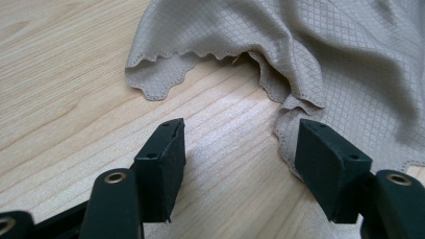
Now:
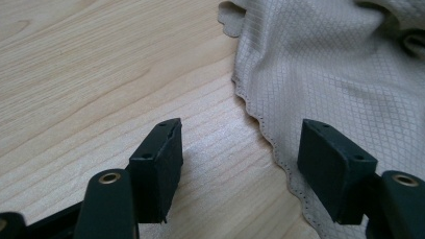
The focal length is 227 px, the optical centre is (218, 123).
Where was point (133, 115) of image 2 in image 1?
[52, 161]
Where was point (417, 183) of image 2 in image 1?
on the gripper
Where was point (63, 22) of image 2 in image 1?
out of view
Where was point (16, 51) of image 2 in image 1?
out of view
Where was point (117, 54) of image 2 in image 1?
[42, 89]
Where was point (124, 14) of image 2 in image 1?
[56, 40]
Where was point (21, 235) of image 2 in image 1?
on the gripper
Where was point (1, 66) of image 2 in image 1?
out of view
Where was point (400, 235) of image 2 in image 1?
on the gripper
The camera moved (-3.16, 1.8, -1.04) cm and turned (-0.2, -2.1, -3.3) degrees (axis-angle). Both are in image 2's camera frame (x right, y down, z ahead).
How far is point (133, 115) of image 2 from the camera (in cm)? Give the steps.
Match in image 1: (52, 161)
Lens distortion: small
With the camera's turn undone = (52, 161) rotated by (0.2, 2.1, 3.3) degrees = (63, 150)
Parallax in x = 63 - 133 = -70 px
Pixels from centre = 63 - 218 = -155 px
Depth = (focal length × move right - pixels from centre × move ahead) / parallax = (227 × (-3.16) - (-155) × (-1.04)) / (-70) = (-717.32 - 161.2) / (-70) = -878.52 / (-70) = 12.6 cm
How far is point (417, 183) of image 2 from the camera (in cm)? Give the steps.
Match in image 1: it moves with the camera, so can't triangulate
Depth by eye ≈ 5.9 cm
